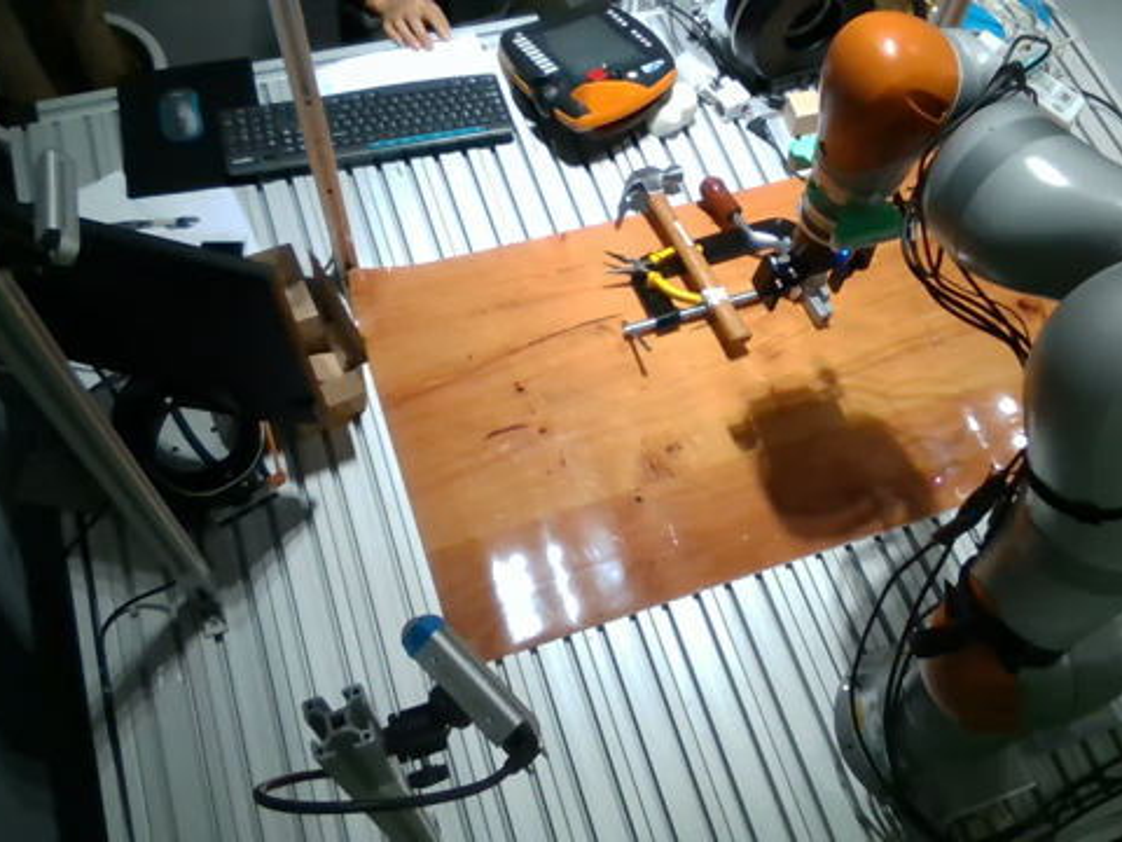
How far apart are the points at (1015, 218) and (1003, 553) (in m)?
0.287
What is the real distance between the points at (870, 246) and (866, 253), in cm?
1.6
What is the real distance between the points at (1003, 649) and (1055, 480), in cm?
19.1
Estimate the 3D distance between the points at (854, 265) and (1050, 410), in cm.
59.0
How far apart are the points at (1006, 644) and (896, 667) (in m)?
0.296
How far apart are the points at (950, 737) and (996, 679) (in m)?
0.096
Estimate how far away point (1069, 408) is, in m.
0.731
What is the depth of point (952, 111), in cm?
99.1
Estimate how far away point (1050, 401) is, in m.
0.744
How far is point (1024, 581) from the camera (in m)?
0.896
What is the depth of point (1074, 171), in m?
0.821
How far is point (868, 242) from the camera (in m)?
1.264
